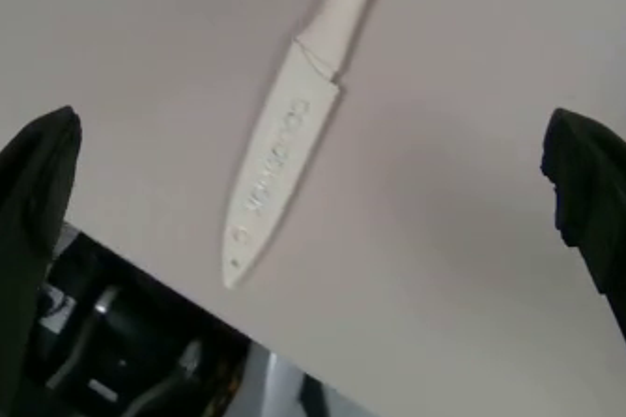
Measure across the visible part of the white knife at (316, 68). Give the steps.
True size ≈ 2.2 cm
Edge pixels: (286, 56), (336, 77)
Size in pixels = √((336 − 286)² + (77 − 56)²) = 54 px
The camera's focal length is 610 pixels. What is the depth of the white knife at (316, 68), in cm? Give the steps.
Distance from the camera = focal length × true size / size in pixels = 610 × 2.2 / 54 = 24.9 cm
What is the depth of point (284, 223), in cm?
25.9
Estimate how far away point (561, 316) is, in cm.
24.2
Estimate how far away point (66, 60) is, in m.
0.270
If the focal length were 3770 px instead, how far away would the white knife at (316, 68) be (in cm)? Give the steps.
Distance from the camera = focal length × true size / size in pixels = 3770 × 2.2 / 54 = 153.6 cm
